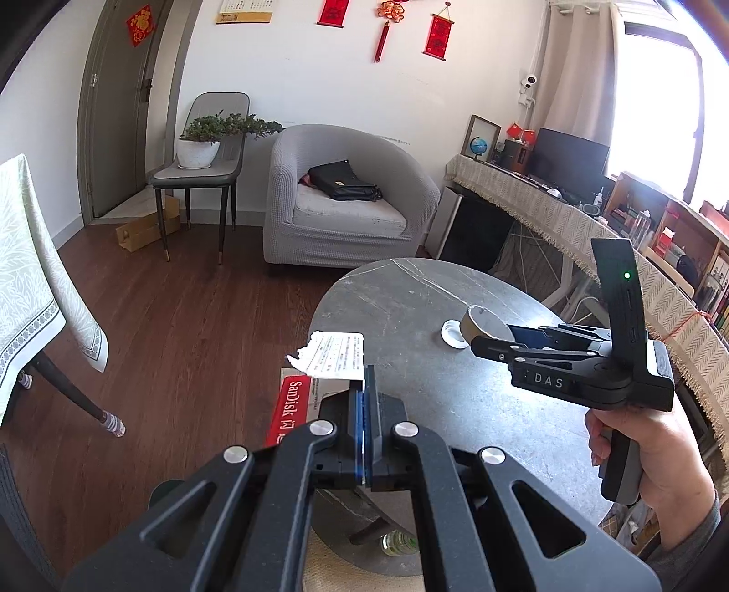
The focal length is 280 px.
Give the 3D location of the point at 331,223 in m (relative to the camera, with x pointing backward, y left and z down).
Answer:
(-1.065, 0.119, -0.306)

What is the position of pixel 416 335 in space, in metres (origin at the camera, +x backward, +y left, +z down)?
(-0.319, -0.063, 0.039)

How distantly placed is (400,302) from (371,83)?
1.495 metres

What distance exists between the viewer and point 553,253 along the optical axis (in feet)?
4.415

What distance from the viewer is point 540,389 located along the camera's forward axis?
144 millimetres

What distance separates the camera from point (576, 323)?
103.7cm

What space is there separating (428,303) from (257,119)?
132.1 cm

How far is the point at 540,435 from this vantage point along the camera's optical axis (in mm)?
229

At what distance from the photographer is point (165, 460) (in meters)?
0.503

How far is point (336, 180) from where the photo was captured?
48.70 inches

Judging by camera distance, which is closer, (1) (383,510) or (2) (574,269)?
(1) (383,510)

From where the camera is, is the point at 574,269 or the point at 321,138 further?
the point at 321,138

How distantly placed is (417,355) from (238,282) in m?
1.065

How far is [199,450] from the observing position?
1.857 feet

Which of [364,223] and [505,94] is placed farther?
[505,94]

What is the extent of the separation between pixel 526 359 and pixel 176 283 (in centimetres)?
129.3

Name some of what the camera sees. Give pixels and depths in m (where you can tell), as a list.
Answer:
- torn white printed paper (335, 355): 0.118 m
- red SanDisk box (292, 410)
- round grey marble table (410, 296): 0.385 m
- grey armchair (346, 201): 1.191 m
- potted plant (205, 146): 0.975 m

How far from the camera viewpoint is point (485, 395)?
0.867 ft
